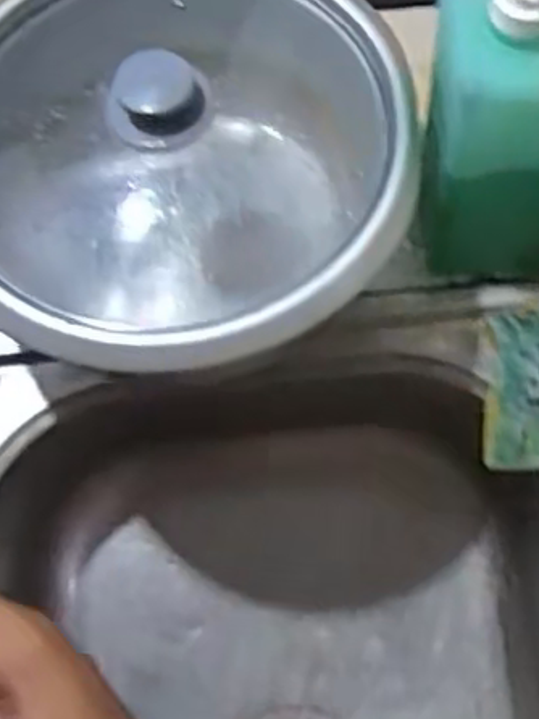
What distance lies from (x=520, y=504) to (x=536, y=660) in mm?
103

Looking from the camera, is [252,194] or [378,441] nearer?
[252,194]

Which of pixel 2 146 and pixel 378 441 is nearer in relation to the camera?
pixel 2 146

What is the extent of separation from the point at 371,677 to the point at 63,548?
0.754 ft

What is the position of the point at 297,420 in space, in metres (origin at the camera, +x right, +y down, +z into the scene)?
(0.020, 0.041, 0.692)

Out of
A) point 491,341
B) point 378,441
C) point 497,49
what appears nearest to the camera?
point 497,49

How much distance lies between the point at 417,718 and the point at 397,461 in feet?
0.566

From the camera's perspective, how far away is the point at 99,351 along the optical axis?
0.478 metres

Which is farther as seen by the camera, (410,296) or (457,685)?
(457,685)

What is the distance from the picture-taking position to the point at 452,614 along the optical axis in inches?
28.09

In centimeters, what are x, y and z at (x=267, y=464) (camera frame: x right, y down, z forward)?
(-0.1, 7.3, 72.7)

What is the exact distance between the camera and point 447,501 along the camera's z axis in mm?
723

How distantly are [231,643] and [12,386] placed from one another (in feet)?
0.794

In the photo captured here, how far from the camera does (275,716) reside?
0.717m

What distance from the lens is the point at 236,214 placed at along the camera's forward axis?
645 mm

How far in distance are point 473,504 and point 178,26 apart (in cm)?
37.8

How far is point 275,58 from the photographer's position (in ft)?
2.063

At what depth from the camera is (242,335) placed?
47.4 centimetres

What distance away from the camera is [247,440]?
28.01 inches

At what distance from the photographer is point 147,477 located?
72.3 cm

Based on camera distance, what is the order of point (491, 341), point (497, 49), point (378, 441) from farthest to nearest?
point (378, 441), point (491, 341), point (497, 49)

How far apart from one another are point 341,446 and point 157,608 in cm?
17.4

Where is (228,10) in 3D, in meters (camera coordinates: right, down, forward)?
(-0.024, -0.204, 0.585)
